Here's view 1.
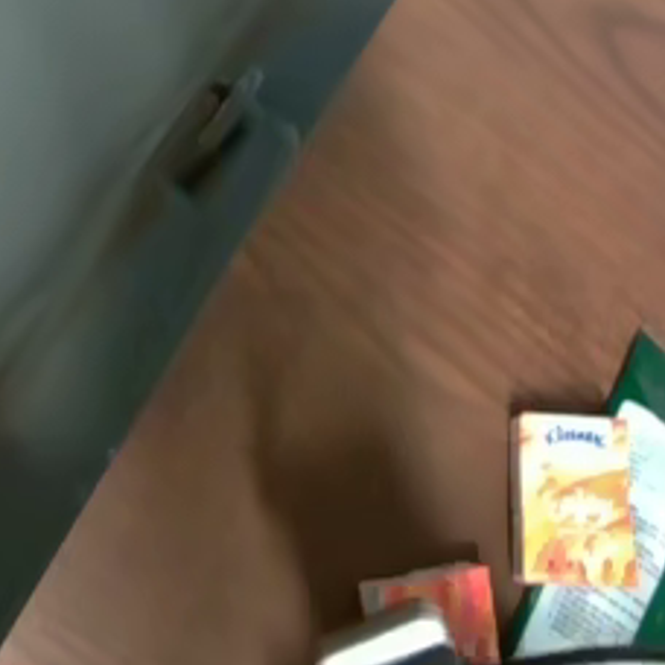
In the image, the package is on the right.
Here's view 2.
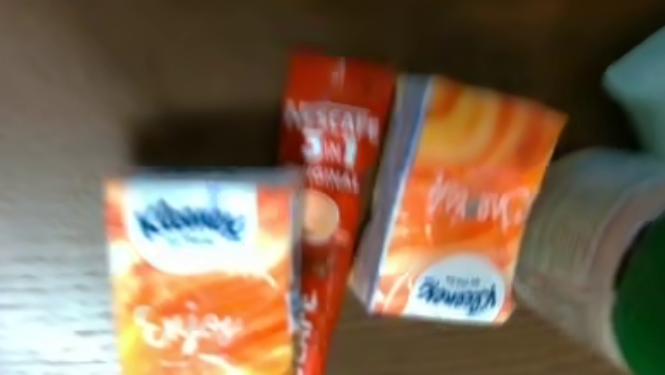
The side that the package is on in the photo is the left.
